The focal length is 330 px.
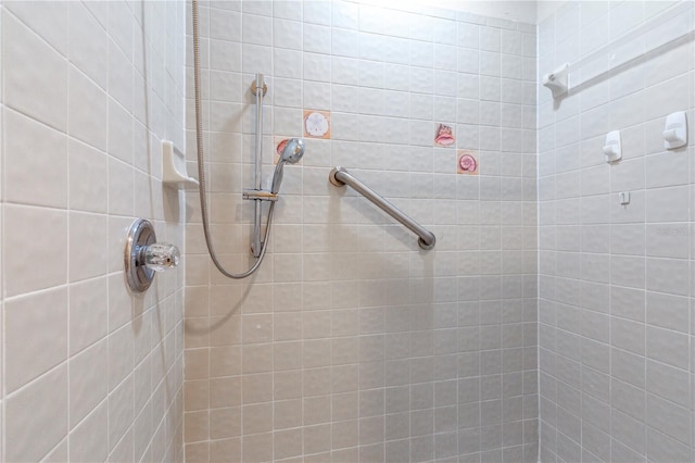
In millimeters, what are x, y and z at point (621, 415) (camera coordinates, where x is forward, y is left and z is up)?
(1029, -846, -568)

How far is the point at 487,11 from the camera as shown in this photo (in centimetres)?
129

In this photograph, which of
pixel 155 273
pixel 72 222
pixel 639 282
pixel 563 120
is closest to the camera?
pixel 72 222

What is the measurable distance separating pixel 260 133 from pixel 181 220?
1.18 feet

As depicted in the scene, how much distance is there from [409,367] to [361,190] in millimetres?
666

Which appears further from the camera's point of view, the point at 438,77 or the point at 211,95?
the point at 438,77

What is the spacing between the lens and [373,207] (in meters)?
1.18

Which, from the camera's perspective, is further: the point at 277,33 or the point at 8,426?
the point at 277,33

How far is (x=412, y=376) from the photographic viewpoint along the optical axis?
1219mm

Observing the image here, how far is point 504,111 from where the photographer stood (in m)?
1.31

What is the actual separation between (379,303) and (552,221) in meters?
0.74

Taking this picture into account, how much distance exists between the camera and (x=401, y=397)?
1.21 m

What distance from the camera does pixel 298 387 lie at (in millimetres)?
1128

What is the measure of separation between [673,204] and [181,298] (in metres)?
1.43

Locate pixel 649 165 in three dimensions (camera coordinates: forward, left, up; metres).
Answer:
(0.95, -0.86, 0.19)

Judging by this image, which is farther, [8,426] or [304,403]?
[304,403]

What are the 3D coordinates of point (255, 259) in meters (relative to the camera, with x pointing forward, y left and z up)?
(1.07, 0.30, -0.09)

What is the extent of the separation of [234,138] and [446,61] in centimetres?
83

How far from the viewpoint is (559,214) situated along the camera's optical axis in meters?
1.25

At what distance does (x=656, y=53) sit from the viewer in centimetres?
94

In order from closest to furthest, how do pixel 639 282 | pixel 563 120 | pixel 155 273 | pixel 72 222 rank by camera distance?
pixel 72 222 < pixel 155 273 < pixel 639 282 < pixel 563 120

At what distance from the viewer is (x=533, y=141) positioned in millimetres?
1348

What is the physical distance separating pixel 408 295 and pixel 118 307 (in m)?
0.90
